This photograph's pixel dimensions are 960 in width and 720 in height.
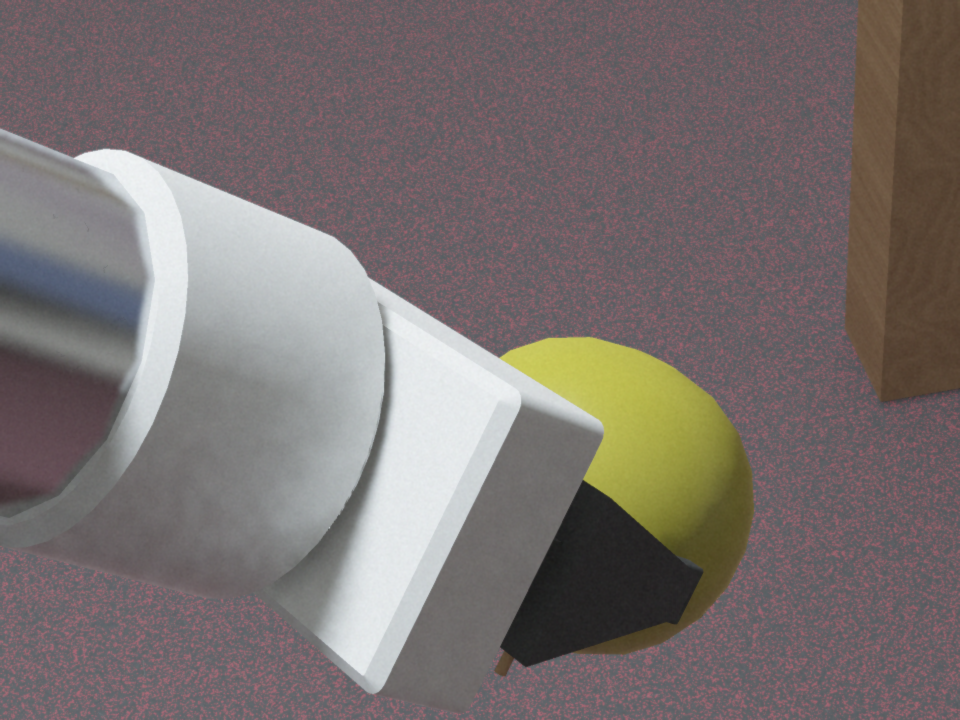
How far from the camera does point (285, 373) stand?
352mm

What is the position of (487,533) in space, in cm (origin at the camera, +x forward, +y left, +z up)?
(35.7, -0.1, -2.7)

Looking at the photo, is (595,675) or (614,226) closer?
(595,675)

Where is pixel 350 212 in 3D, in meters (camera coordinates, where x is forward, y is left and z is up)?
(2.016, 0.116, 0.132)

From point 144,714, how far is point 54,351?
1286mm

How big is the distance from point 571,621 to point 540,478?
3.4cm

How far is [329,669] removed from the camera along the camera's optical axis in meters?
1.60

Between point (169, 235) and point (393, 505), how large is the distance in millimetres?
57

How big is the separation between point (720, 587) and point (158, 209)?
5.72 inches

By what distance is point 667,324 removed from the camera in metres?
1.86

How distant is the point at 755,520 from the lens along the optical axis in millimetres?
1682

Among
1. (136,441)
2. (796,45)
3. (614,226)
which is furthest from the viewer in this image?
(796,45)

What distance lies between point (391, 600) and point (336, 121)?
1797 mm

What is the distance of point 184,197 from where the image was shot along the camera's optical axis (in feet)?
1.16

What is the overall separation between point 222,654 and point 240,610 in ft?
0.14

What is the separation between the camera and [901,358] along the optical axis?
1741 mm

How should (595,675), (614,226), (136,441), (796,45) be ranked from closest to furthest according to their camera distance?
(136,441), (595,675), (614,226), (796,45)

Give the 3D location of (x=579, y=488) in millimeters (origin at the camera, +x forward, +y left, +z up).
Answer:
(377, -17, -22)

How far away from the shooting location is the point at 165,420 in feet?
1.11

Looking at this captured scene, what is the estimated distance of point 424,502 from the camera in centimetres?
35.7

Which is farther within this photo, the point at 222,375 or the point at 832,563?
the point at 832,563

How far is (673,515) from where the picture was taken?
417mm

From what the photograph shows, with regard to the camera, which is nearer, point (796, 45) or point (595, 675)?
point (595, 675)
